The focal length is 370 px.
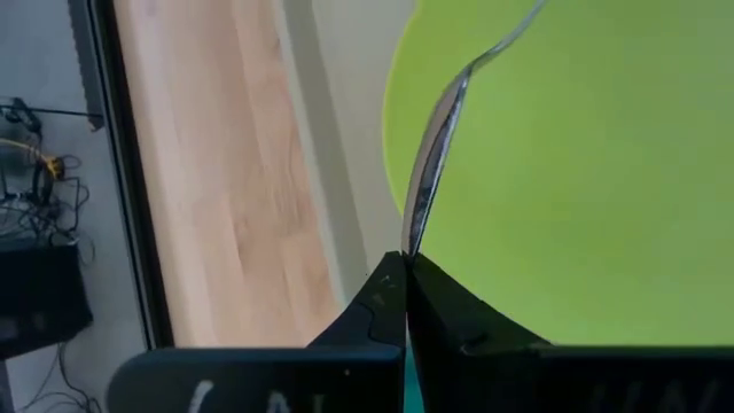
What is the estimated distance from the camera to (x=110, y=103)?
38.2cm

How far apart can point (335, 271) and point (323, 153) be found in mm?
90

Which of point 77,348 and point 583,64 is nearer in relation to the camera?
point 583,64

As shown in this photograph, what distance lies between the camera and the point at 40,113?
2.140m

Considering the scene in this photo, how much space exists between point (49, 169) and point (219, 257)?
247.9 centimetres

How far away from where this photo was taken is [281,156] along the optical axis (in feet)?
1.005

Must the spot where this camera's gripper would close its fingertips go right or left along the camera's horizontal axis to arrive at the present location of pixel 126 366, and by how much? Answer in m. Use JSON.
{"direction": "left", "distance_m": 0.033}

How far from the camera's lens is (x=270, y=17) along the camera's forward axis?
0.305m

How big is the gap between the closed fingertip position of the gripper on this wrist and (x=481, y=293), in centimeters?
13.7

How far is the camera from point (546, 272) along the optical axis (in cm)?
21.5

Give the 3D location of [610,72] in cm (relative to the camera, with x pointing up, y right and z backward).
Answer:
(7.5, 13.1, -20.0)

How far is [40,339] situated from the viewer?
1.933m

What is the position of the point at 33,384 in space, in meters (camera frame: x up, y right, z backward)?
(-1.084, -2.088, -2.288)

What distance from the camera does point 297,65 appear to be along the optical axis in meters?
0.271

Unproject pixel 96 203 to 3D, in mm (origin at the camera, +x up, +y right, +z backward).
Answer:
(36, -1446, -1947)

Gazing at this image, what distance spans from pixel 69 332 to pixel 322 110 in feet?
8.092

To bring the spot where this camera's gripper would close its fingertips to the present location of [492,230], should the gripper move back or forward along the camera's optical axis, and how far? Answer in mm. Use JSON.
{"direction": "forward", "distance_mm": 119}

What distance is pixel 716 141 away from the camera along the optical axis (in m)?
0.182

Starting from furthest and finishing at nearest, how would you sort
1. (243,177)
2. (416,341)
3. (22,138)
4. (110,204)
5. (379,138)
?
(22,138) > (110,204) > (243,177) > (379,138) > (416,341)

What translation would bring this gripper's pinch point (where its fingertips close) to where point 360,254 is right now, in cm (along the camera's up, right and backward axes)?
(-1.3, -1.7, -16.7)

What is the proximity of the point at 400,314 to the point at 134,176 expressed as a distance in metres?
0.404

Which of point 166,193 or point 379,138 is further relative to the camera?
point 166,193

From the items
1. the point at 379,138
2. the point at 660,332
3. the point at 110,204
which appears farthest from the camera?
the point at 110,204

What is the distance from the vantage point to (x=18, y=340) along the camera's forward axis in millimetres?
1883

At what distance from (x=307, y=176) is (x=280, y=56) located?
0.101m

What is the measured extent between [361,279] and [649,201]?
18.4 centimetres
